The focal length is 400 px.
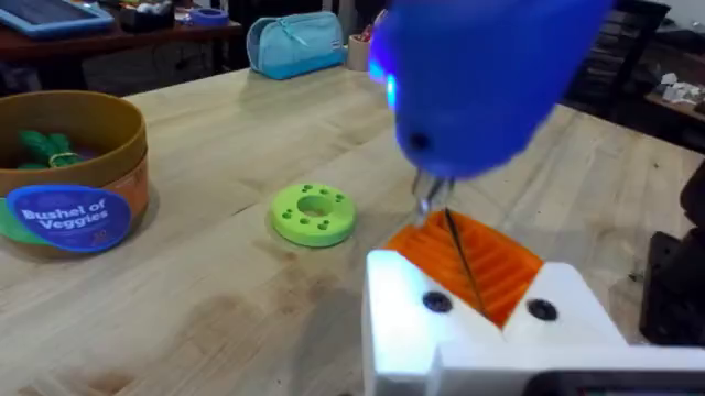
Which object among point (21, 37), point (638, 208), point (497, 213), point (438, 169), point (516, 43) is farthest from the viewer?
point (21, 37)

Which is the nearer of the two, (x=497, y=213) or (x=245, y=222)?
(x=245, y=222)

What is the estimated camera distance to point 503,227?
49.0cm

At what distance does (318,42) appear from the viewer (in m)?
0.818

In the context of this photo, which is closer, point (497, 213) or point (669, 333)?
point (669, 333)

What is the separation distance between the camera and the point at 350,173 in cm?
53.3

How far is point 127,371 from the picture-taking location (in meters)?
0.284

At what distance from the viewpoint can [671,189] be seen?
25.27 inches

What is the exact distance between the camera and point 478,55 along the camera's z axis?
3.26 inches

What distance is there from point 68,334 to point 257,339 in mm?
138

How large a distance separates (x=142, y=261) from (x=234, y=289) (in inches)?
3.54

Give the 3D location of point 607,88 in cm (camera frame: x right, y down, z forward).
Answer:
(96.9, -42.6, 150.3)

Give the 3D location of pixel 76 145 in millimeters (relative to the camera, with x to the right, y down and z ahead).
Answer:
(-272, -56, 400)

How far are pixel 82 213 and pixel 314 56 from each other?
0.595m

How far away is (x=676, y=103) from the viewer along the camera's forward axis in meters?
1.588

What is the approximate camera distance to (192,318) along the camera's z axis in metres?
0.325

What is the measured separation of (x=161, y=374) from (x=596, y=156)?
72.8 centimetres

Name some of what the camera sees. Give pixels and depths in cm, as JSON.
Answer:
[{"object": "screwdriver", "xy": [485, 77], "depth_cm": 8.5}, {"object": "bucket", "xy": [72, 177], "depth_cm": 30.1}]
